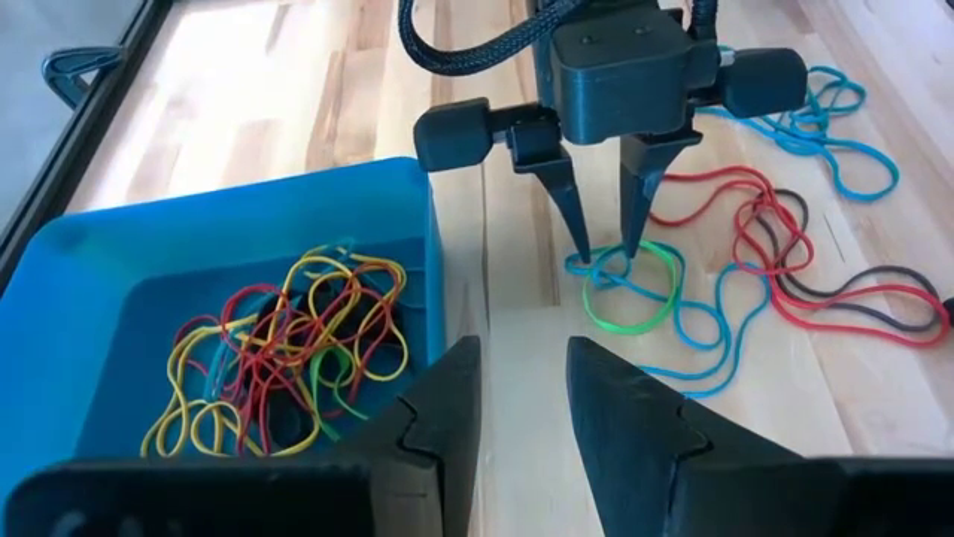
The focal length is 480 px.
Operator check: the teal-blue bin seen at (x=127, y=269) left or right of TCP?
I'm going with left.

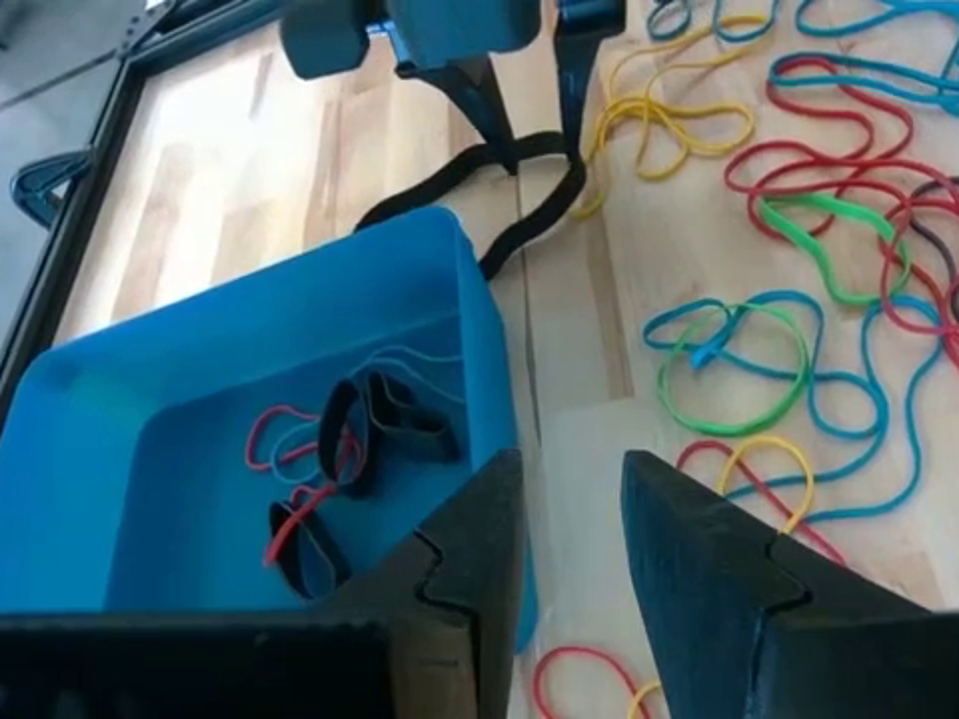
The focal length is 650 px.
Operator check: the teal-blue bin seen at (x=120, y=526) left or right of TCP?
I'm going with left.

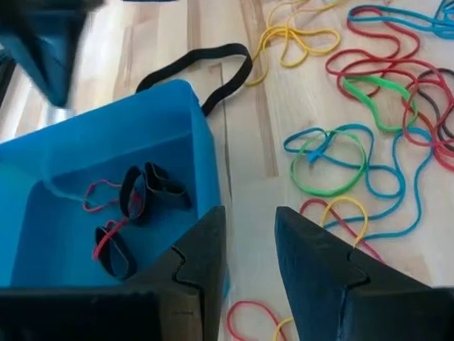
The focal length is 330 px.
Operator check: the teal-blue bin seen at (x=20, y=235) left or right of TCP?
I'm going with left.

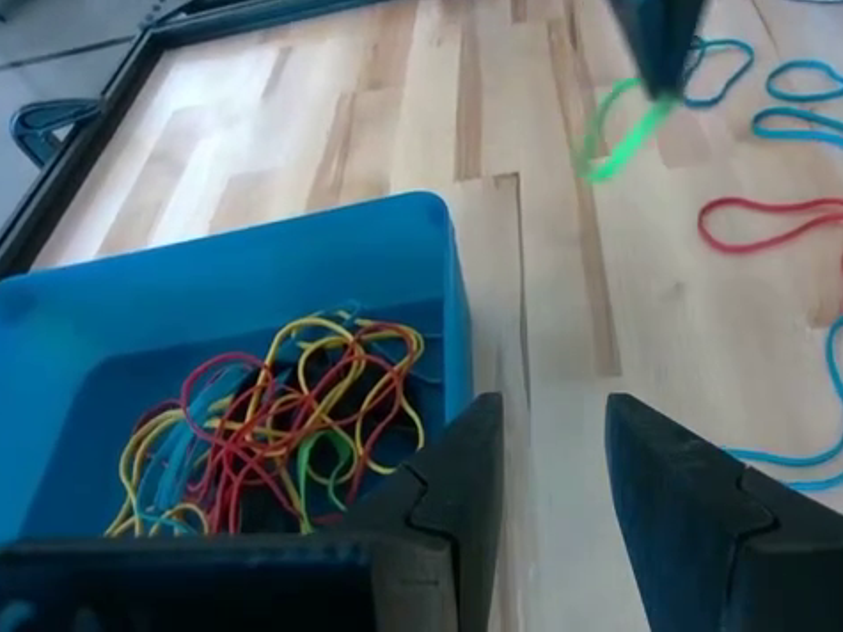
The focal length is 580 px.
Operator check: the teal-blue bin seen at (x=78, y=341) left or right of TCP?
I'm going with left.

